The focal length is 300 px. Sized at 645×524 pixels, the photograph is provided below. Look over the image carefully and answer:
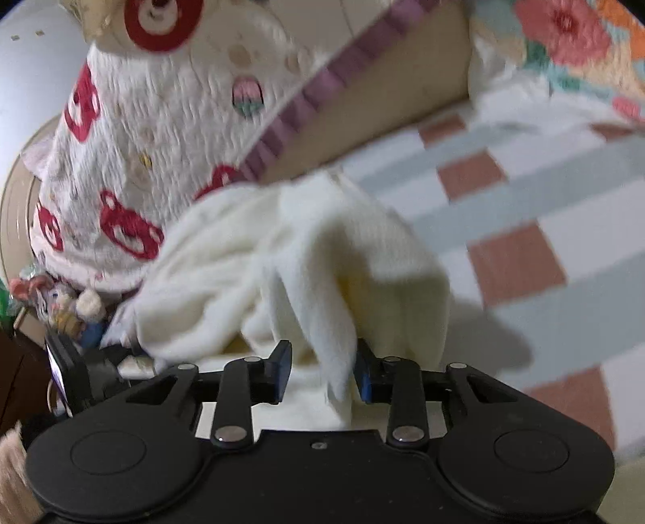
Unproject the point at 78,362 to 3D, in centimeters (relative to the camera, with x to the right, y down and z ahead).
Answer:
(-24.5, 8.5, 22.2)

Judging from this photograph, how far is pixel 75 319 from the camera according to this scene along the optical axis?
2.720 feet

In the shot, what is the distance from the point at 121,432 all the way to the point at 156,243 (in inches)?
32.13

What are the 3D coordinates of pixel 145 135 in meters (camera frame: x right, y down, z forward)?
(-0.368, -0.302, 0.503)

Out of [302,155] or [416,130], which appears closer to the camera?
[416,130]

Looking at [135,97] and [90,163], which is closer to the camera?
[135,97]

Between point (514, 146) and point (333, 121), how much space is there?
0.30m

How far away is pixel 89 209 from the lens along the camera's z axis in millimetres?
673

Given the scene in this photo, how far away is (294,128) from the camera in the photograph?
47.2 cm

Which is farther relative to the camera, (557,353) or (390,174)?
(390,174)

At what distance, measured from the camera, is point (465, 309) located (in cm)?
20.4

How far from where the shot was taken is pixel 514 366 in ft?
0.51

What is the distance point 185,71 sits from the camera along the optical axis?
0.40 meters

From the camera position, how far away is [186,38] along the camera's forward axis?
0.35m

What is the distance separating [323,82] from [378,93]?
0.294 ft

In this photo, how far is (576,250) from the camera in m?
0.16

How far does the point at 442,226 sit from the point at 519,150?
139 mm
